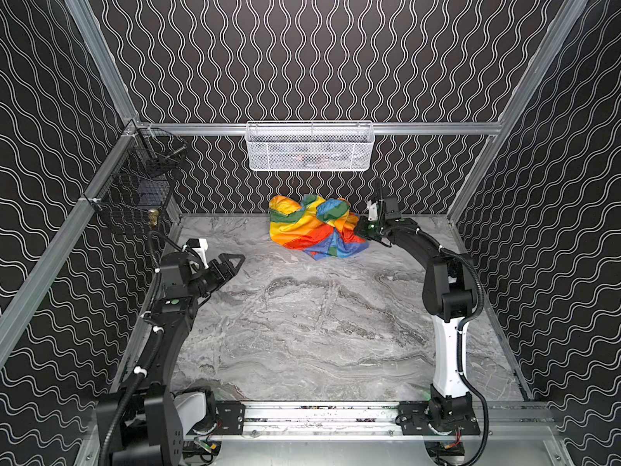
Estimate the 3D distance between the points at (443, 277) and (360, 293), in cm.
41.0
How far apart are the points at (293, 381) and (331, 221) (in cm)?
56.7
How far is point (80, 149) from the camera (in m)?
0.720
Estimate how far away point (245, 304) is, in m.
0.971
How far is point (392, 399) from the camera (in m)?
0.792
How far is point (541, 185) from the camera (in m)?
0.797
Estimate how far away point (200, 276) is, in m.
0.706
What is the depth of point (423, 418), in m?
0.749
